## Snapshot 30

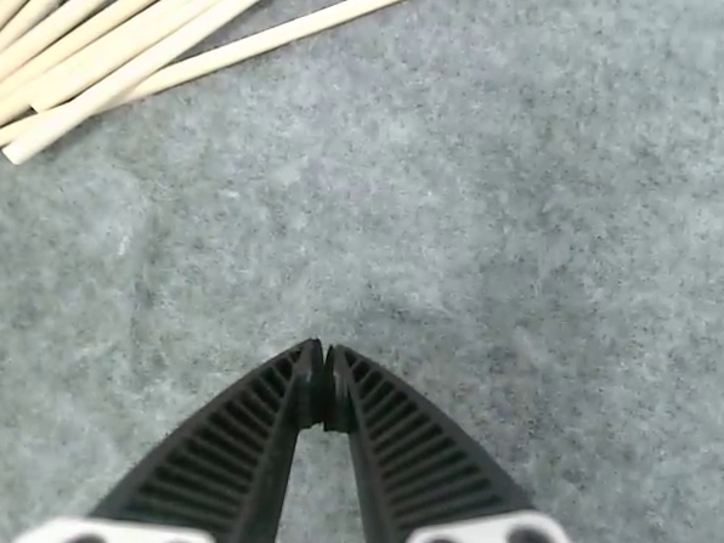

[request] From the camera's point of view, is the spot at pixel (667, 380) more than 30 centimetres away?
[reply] No
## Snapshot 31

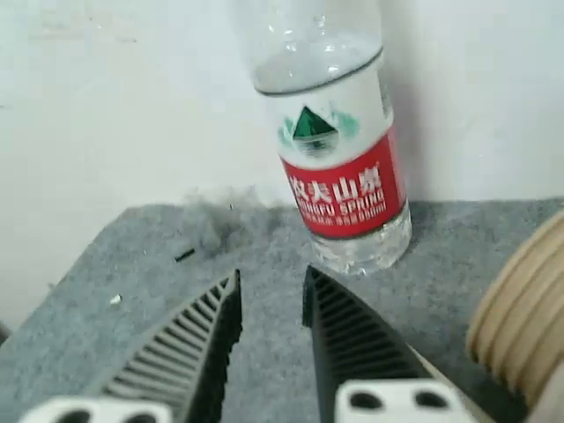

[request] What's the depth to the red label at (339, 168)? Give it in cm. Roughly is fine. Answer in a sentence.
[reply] In camera coordinates, the red label at (339, 168) has a depth of 21 centimetres.
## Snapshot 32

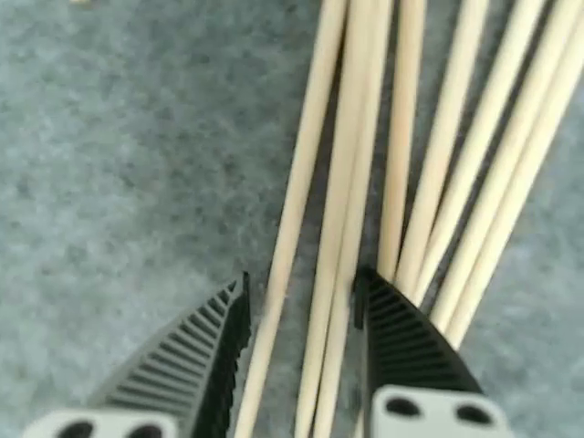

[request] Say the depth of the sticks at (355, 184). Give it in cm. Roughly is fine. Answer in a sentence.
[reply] The range from the camera to the sticks at (355, 184) is 11 centimetres.
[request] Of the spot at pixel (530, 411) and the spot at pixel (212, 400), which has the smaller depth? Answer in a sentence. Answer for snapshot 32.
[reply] Between the spot at pixel (530, 411) and the spot at pixel (212, 400), the lens is nearest to the spot at pixel (212, 400).
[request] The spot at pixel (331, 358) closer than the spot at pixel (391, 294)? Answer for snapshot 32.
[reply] No
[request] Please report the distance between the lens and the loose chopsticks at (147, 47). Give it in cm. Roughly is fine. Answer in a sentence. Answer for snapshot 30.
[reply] Looking through the camera, the loose chopsticks at (147, 47) is about 17 centimetres away.
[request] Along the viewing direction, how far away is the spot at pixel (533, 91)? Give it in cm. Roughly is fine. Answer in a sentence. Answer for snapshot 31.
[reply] The estimated depth of the spot at pixel (533, 91) from the camera is 22 centimetres.
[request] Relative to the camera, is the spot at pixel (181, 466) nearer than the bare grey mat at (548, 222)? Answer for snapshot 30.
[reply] Yes
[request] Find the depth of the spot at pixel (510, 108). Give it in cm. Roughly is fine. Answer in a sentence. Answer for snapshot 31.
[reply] Seen from the camera, the spot at pixel (510, 108) lies at a depth of 23 centimetres.
